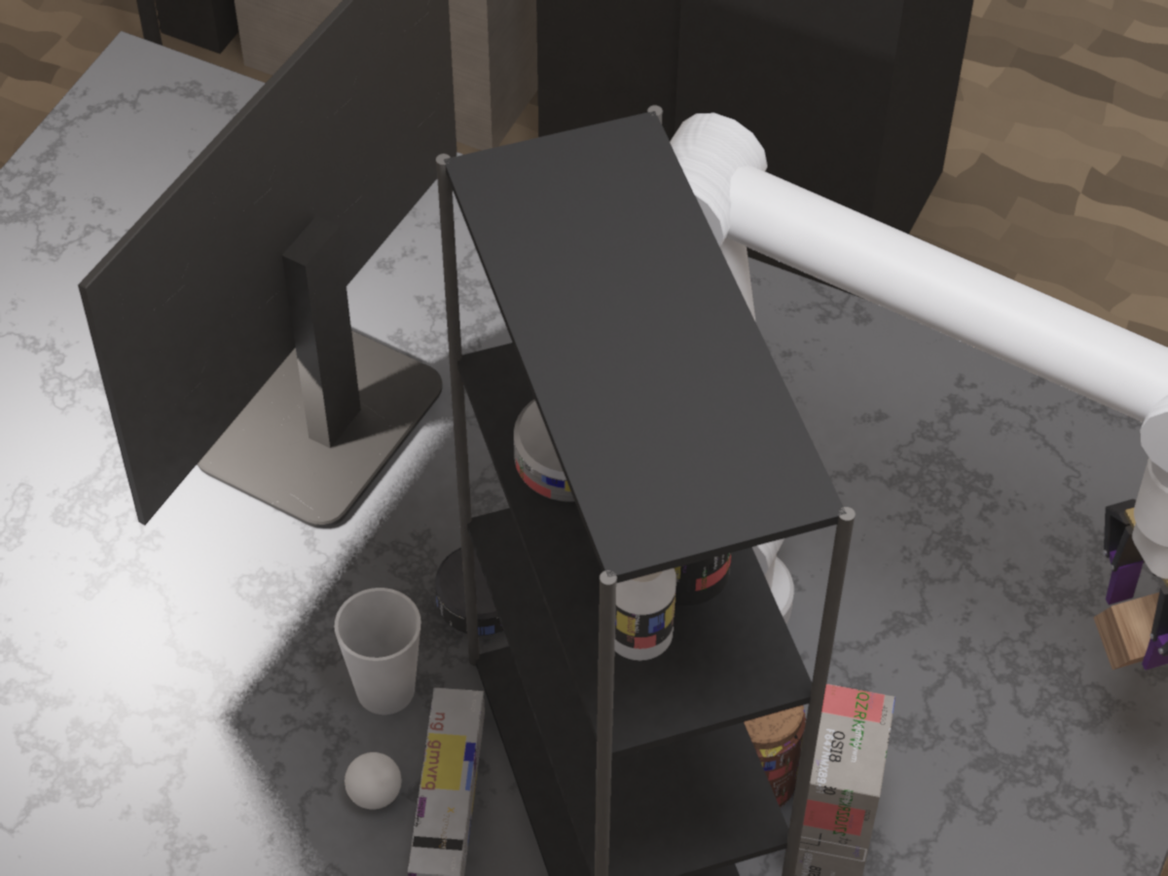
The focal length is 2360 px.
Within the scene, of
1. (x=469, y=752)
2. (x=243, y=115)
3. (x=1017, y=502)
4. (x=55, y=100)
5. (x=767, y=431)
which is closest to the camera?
(x=767, y=431)

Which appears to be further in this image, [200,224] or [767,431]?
[200,224]

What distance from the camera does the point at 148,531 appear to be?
2257 mm

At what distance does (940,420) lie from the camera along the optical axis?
2.341 m

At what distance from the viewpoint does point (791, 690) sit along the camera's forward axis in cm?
163.8

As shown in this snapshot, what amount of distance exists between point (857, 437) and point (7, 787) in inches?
34.36

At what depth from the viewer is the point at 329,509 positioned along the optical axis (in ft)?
7.419

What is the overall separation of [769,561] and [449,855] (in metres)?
0.375

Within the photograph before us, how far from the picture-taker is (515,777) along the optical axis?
2093 millimetres

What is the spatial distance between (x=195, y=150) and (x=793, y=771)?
0.997m

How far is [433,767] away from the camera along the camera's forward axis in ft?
6.759

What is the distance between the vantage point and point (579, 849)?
204.7 cm

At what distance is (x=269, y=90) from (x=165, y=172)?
0.614 metres

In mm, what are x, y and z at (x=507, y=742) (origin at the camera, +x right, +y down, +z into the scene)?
(-68, 272, 2110)

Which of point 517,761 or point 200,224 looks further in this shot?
point 517,761

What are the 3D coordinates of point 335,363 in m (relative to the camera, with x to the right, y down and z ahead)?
(-0.235, -0.070, 2.233)

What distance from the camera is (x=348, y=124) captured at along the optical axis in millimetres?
2111
